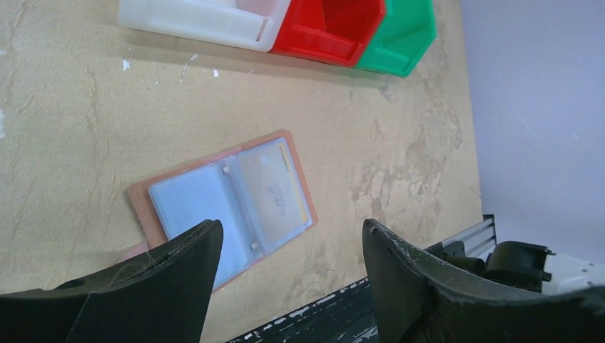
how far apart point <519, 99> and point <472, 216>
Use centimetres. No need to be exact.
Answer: 26 centimeters
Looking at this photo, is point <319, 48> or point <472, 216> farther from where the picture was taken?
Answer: Point <472, 216>
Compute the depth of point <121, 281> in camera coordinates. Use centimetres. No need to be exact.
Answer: 7 centimeters
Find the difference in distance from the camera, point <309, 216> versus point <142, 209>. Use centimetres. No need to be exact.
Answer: 10 centimeters
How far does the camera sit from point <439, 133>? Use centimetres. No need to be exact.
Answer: 56 centimeters
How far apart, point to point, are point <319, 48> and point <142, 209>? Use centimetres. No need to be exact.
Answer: 22 centimeters
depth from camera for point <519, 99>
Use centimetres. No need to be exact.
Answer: 64 centimeters
